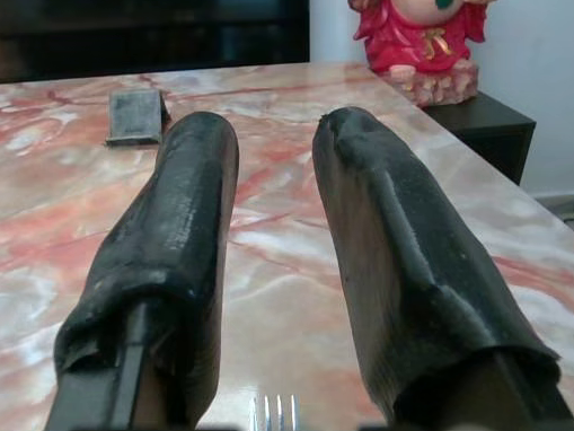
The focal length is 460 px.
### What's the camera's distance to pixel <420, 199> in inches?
~2.6 in

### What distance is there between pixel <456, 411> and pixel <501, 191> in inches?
~13.6 in

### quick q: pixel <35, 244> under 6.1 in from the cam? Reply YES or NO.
NO

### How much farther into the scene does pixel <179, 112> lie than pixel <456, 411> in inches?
~19.2 in

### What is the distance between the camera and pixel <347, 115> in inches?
~3.6 in

